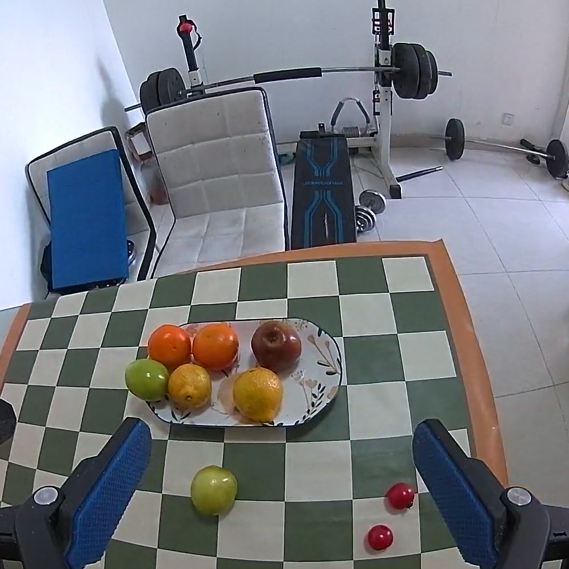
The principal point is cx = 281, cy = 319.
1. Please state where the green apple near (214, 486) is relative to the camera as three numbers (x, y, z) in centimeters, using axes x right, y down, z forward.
(-7.5, 18.5, 36.8)
